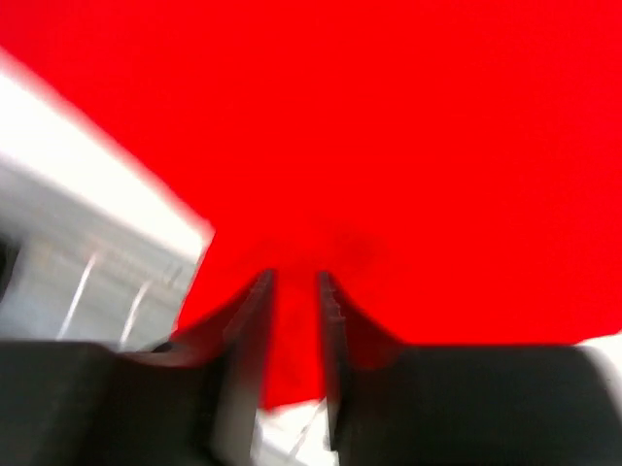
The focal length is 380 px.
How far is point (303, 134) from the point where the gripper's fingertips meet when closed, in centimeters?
14.0

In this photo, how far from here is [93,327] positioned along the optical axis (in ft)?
1.028

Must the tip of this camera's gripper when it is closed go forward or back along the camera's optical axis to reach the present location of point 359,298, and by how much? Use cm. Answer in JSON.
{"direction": "forward", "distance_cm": 12.4}

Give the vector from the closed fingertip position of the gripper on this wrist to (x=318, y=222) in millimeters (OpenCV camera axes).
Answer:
(11, -28, 117)

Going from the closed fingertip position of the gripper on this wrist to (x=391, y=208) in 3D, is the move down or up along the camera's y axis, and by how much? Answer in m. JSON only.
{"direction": "up", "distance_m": 0.038}

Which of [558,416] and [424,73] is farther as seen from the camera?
[424,73]

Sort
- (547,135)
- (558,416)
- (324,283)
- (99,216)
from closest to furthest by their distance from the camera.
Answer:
(558,416) → (324,283) → (547,135) → (99,216)

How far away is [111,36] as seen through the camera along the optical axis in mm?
270

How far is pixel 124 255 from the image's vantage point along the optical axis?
0.301 m

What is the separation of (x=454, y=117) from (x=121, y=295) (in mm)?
285

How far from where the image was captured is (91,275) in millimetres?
308

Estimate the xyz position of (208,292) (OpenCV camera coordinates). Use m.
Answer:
(-0.077, 0.041, 0.286)

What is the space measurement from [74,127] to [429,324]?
1.001ft

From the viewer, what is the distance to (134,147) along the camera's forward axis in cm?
28.5

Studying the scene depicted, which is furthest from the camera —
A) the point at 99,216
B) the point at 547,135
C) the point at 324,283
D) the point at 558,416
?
the point at 99,216

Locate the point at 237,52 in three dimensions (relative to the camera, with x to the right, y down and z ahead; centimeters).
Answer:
(-5.1, -13.0, 26.4)

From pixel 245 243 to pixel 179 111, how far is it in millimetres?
107

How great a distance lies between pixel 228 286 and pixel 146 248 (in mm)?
76

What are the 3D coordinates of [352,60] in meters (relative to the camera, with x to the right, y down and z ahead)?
(0.028, -0.120, 0.256)

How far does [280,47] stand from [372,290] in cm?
18.2

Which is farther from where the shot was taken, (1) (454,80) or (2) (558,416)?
(1) (454,80)

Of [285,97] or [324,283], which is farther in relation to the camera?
[285,97]

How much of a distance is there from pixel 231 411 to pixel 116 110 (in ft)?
0.917

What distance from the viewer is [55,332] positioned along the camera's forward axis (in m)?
0.319

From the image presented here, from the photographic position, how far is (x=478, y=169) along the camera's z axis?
25.5 centimetres

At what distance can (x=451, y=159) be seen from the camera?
0.842ft

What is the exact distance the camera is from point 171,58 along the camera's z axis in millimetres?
269
